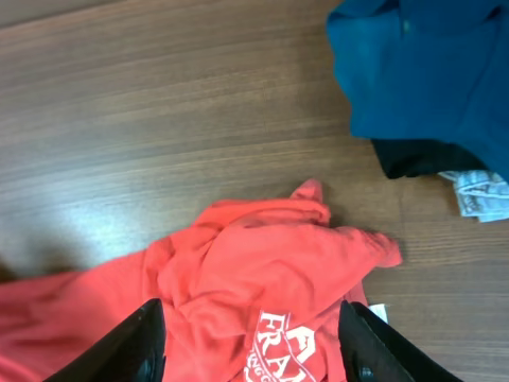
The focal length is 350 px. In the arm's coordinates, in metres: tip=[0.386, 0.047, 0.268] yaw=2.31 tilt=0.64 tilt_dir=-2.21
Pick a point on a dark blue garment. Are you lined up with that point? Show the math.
Dark blue garment: at (471, 73)
Spot straight below the gripper: (296, 275)
Gap right in the picture: about 0.144 m
Gap up in the picture: about 0.160 m
Picture right, in the arm's axes = (cos(yaw), sin(yaw)) = (cos(2.31), sin(2.31)) = (-0.674, 0.739)
Picture up, in the arm's axes = (-sin(yaw), cos(yaw)) = (-0.739, -0.674)
Move = gap right * picture right + gap up * picture up = 0.144 * (-0.674, 0.739) + 0.160 * (-0.739, -0.674) = (-0.215, -0.001) m
Goal = tip + move = (0.386, 0.047) + (-0.215, -0.001) = (0.171, 0.046) m
Distance to move = sqrt((-0.215)^2 + (-0.001)^2) = 0.215 m
Lined up (within 0.02 m)? 0.215 >= 0.02, so no
